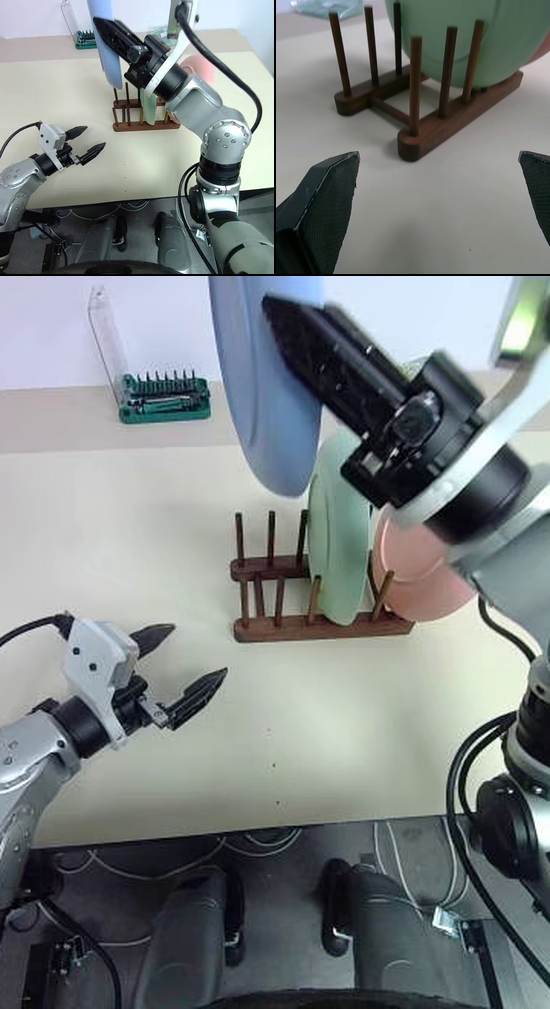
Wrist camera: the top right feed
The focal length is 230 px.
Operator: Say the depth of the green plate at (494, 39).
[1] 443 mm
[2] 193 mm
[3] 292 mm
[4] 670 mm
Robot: 2
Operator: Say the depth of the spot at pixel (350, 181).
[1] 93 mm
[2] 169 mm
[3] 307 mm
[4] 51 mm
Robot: 1
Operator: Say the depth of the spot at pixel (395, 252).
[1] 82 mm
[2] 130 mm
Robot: 2
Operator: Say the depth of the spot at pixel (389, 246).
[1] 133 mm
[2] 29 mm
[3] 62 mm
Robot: 1
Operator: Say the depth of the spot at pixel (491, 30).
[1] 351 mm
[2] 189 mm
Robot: 2
